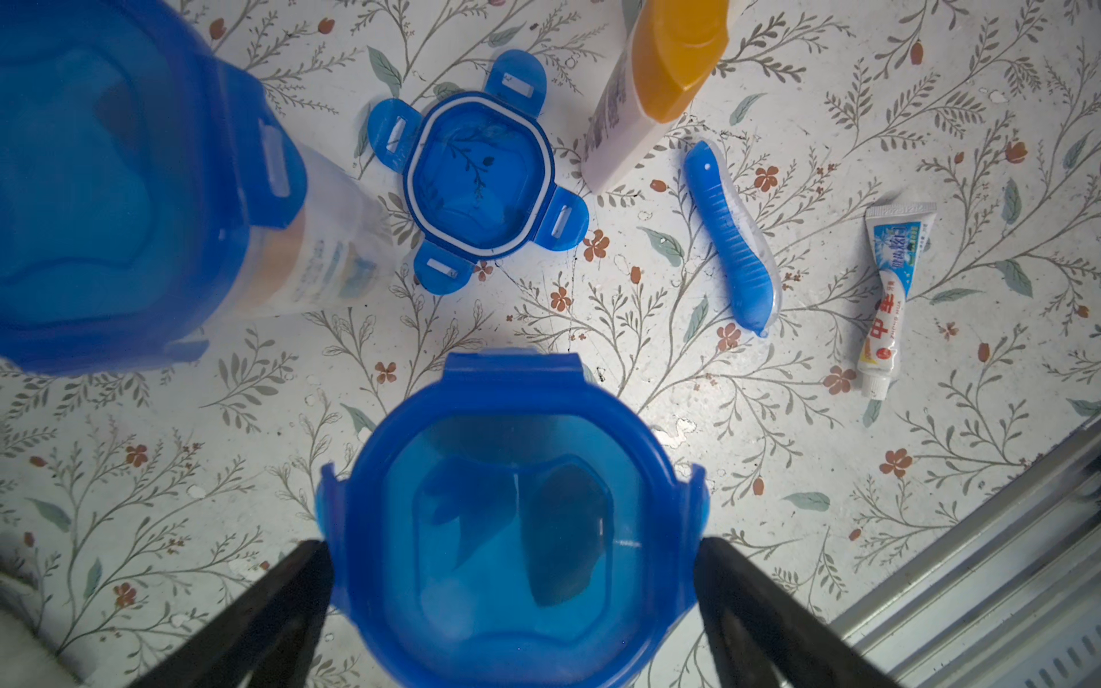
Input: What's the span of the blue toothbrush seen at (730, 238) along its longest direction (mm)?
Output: 105 millimetres
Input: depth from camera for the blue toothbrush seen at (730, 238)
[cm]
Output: 21.6 centimetres
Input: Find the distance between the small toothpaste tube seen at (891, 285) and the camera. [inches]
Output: 8.5 inches
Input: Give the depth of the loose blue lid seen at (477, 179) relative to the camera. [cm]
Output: 22.1 centimetres
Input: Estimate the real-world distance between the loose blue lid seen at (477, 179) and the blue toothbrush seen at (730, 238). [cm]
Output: 14.7 centimetres
